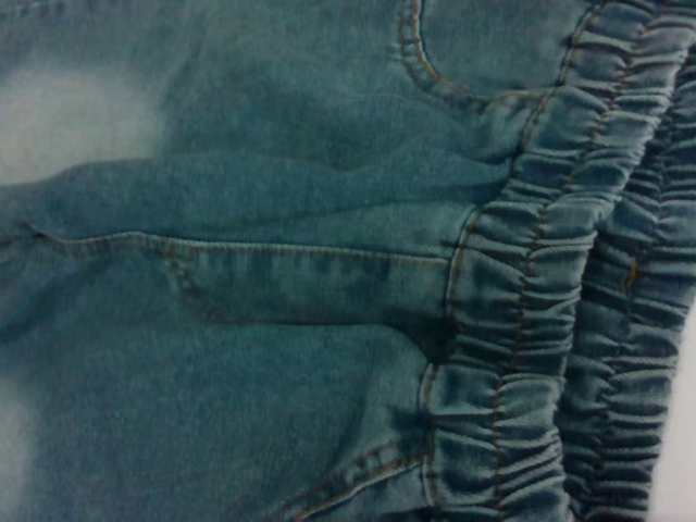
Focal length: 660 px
The gathered waistband located at column 544, row 283 appears at a camera distance of 22 cm.
The distance from the spot at column 440, row 360 to the gathered waistband located at column 544, row 283 is 4 cm.
From where the picture was taken, the spot at column 613, row 261 is about 22 cm away.
